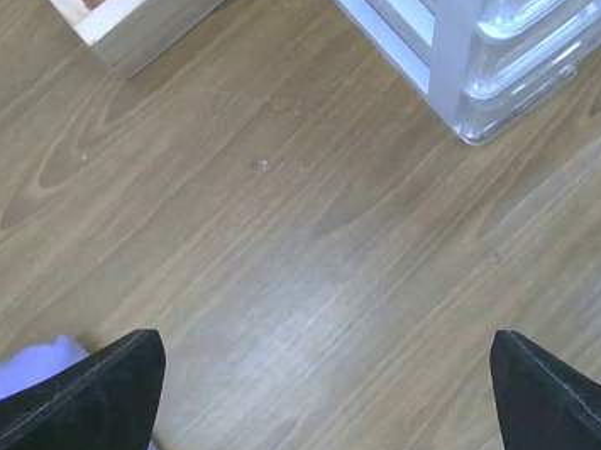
Depth of the surface at (424, 197) minus depth of the surface at (456, 56)? Measure in mm. Number only. 88
If you stretched a string from the surface at (503, 80) straight to the surface at (432, 126), how long would it be? Measure in mm. Number only. 82
i need the depth for the surface at (461, 300)
Measure in mm. Number only. 374
